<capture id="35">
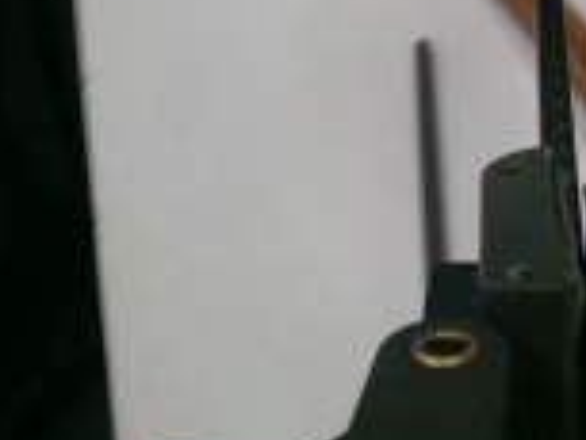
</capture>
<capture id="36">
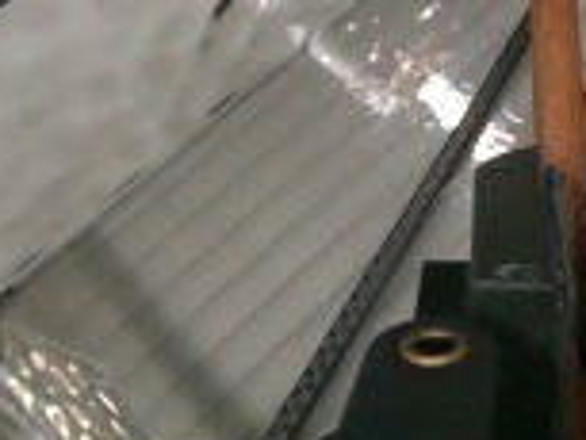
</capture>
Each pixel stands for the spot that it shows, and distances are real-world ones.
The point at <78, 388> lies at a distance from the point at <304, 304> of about 5.5cm.
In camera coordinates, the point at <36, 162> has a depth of 20.1cm.
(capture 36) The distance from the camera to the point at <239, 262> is 21.4cm.
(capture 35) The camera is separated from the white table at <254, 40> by 25.3cm.
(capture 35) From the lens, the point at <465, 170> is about 20.7cm away.
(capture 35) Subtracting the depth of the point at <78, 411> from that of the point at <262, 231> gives -10.2cm.
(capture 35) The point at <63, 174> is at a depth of 36.7cm.
